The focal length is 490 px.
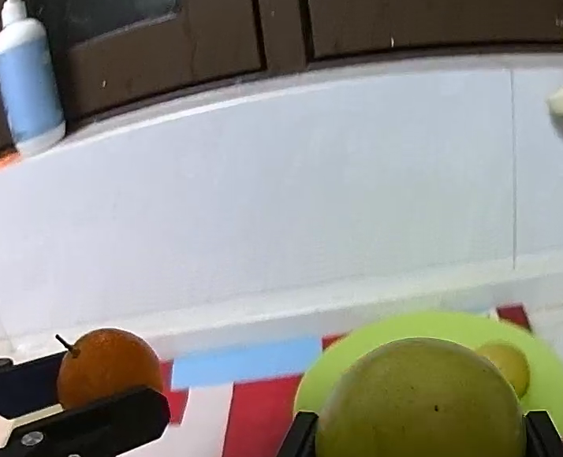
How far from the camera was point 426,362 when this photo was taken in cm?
9.2

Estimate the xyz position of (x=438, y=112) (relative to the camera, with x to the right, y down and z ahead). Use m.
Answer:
(0.131, -0.104, 0.399)

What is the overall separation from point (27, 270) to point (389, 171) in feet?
1.32

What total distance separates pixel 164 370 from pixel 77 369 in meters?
0.35

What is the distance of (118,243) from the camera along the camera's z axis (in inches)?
18.56

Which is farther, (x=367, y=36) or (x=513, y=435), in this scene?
(x=367, y=36)

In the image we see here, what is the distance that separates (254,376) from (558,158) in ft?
1.17

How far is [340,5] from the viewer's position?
1.416 feet

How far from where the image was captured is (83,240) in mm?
474

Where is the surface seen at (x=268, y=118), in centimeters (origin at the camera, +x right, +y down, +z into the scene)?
(-1.4, -9.4, 41.5)

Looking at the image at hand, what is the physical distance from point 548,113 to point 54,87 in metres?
0.48

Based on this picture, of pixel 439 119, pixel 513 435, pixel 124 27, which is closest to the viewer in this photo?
pixel 513 435

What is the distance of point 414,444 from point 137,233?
420 millimetres

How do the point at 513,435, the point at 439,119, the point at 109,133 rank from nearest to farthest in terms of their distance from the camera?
1. the point at 513,435
2. the point at 439,119
3. the point at 109,133

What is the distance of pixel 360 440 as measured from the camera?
0.293 ft

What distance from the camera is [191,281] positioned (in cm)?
48.2

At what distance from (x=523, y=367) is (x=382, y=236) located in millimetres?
182

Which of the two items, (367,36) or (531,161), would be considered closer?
(531,161)

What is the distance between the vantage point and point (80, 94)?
1.601 ft

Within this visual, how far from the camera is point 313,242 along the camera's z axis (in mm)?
455

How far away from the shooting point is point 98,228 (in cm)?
46.7

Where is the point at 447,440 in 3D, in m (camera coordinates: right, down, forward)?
(0.030, 0.040, 0.081)

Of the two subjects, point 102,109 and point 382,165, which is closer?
point 382,165
